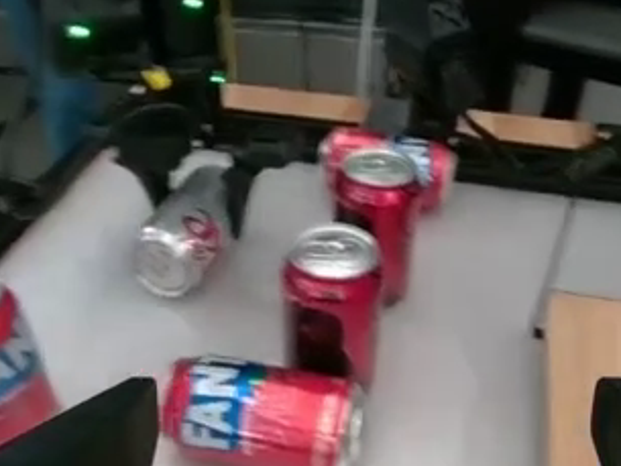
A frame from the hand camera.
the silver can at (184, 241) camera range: 52.3cm
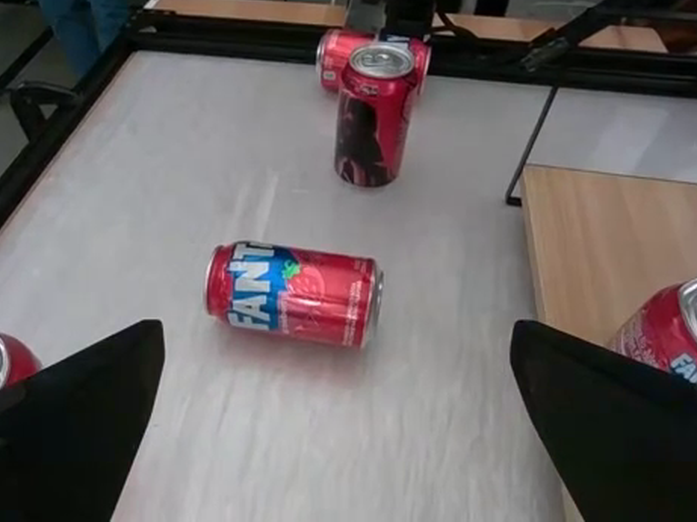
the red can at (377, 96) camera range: 39.7cm
